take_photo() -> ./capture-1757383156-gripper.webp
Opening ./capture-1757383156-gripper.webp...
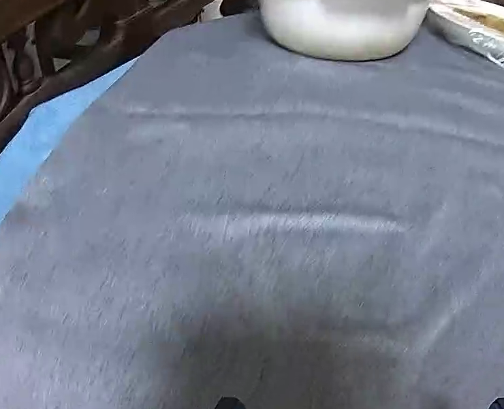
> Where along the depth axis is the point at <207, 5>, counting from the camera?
605 mm
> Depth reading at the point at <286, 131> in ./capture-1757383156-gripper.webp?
278 mm
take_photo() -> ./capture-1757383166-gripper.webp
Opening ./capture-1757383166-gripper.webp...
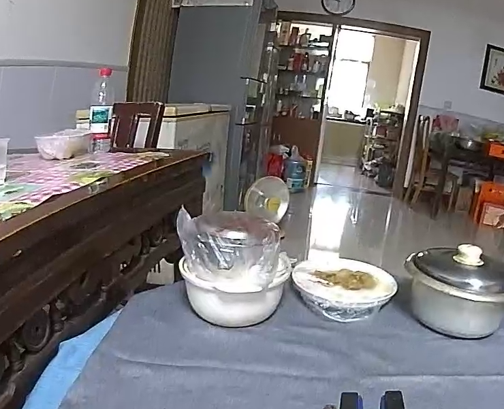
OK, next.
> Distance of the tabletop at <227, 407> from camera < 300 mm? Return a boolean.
false
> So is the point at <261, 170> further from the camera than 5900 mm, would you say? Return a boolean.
false
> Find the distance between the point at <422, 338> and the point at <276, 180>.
2284 mm
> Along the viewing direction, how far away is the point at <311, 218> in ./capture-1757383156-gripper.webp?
215 mm
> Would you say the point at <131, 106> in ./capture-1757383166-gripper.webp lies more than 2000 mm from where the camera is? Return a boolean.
false
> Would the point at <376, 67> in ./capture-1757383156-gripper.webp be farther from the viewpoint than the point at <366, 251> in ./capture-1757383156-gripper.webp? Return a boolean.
true
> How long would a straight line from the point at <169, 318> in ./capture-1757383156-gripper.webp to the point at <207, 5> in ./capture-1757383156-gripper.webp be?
562 mm
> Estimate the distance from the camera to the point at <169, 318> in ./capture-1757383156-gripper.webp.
177 mm
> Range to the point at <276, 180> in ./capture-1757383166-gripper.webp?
2872 mm
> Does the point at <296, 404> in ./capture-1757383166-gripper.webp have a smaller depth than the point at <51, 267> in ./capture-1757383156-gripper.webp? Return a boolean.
false
